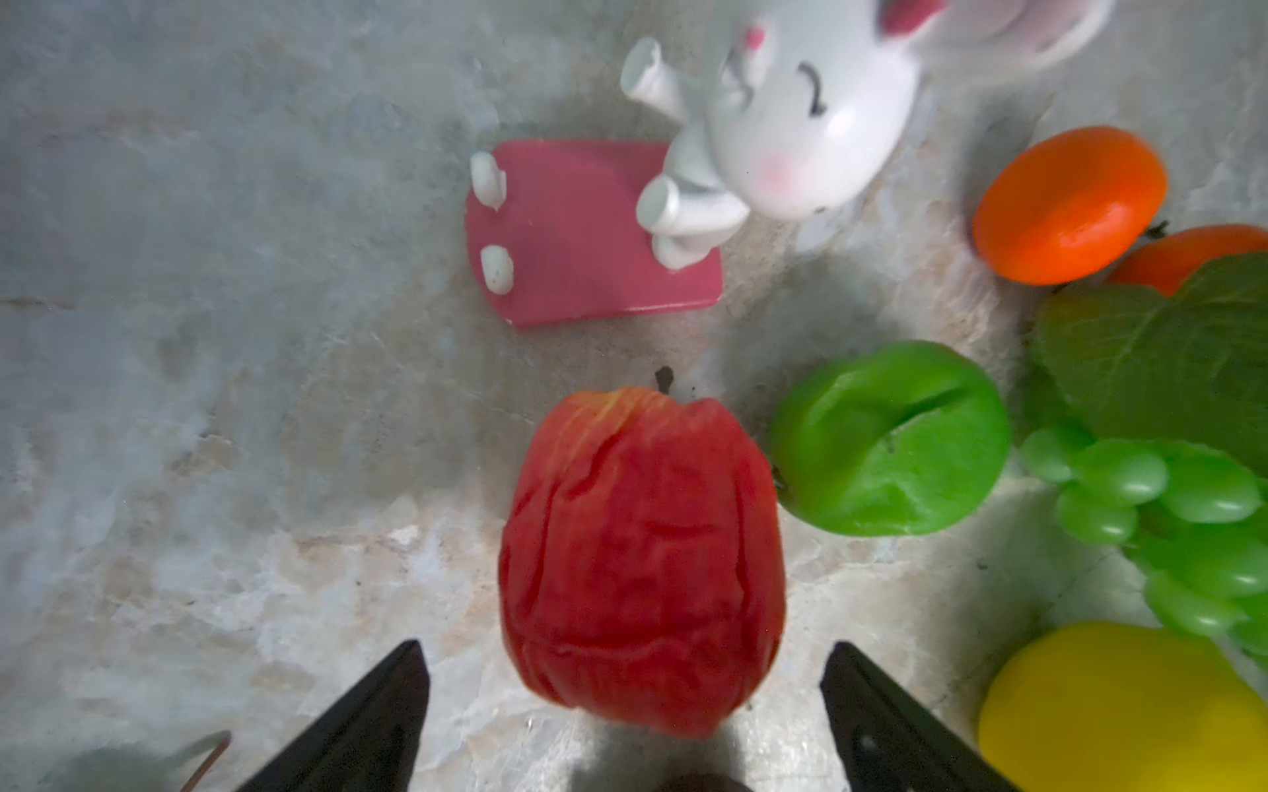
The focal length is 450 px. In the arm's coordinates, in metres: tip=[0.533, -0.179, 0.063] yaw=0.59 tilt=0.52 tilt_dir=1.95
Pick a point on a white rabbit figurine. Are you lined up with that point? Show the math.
White rabbit figurine: pixel (788, 117)
Going straight down, the gripper lands at: (620, 664)
Error right in the picture ≈ 0.024 m
Error up in the picture ≈ 0.093 m
Picture right, in the arm's axes = (cos(yaw), sin(yaw)) = (cos(0.59), sin(0.59)) = (0.831, 0.556)
Picture up, in the arm's axes = (-sin(yaw), cos(yaw)) = (-0.556, 0.831)
Move = error right × picture right + error up × picture up = 0.024 × (0.831, 0.556) + 0.093 × (-0.556, 0.831) = (-0.032, 0.091) m
New position = tip + move = (0.533, -0.179) + (-0.032, 0.091) = (0.501, -0.088) m
Distance to move = √((-0.032)² + 0.091²) = 0.096 m
Lined up (within 0.02 m)? 0.096 ≥ 0.02, so no
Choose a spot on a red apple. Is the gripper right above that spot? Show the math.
Red apple: pixel (640, 555)
Going straight down, the gripper lands at: (620, 664)
Error right in the picture ≈ 0.003 m
Error up in the picture ≈ 0.024 m
Picture right, in the arm's axes = (cos(yaw), sin(yaw)) = (cos(0.59), sin(0.59)) = (0.831, 0.556)
Picture up, in the arm's axes = (-sin(yaw), cos(yaw)) = (-0.556, 0.831)
Move = error right × picture right + error up × picture up = 0.003 × (0.831, 0.556) + 0.024 × (-0.556, 0.831) = (-0.011, 0.022) m
New position = tip + move = (0.533, -0.179) + (-0.011, 0.022) = (0.522, -0.157) m
Distance to move = √((-0.011)² + 0.022²) = 0.025 m
Lined up (within 0.02 m)? 0.025 ≥ 0.02, so no
